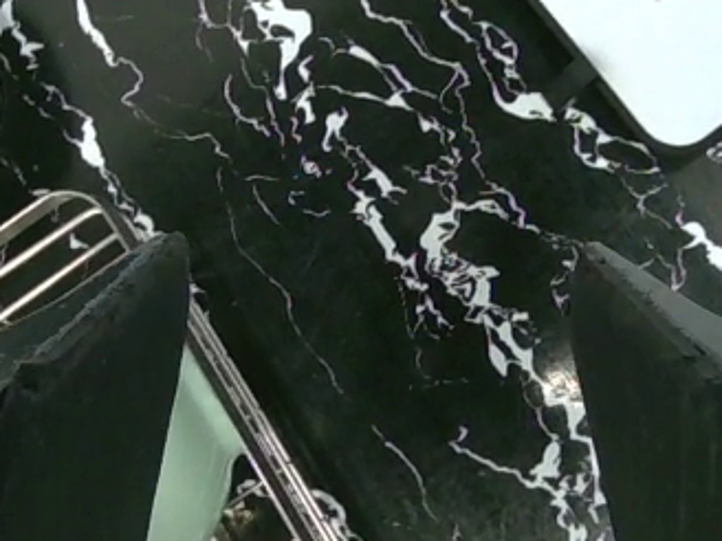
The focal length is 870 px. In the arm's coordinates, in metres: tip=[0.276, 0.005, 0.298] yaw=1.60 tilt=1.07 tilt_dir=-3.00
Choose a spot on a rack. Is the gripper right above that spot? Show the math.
Rack: pixel (67, 236)
Spot straight below the gripper: (489, 296)
Gap right in the image: about -0.226 m
Gap up in the image: about 0.034 m
Image right, in the arm's axes = (cos(yaw), sin(yaw)) = (cos(1.60), sin(1.60)) = (-0.029, 1.000)
Image up, in the arm's axes = (-sin(yaw), cos(yaw)) = (-1.000, -0.029)
Move = gap right * image right + gap up * image up = -0.226 * (-0.029, 1.000) + 0.034 * (-1.000, -0.029) = (-0.027, -0.227) m
Target = tip + move = (0.276, 0.005) + (-0.027, -0.227) = (0.249, -0.222) m
Length of the move = sqrt((-0.027)^2 + (-0.227)^2) = 0.229 m
Lined up (within 0.02 m)? 0.229 >= 0.02, so no
